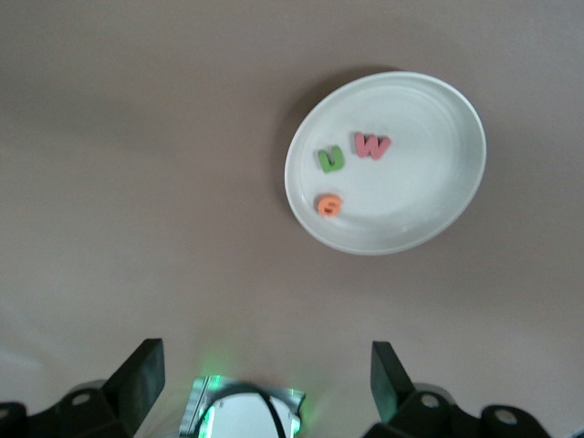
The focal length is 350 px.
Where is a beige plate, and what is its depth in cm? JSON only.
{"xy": [429, 214], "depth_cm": 39.5}
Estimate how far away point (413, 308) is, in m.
0.495
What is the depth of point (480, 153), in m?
0.341
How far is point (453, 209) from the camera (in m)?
0.380
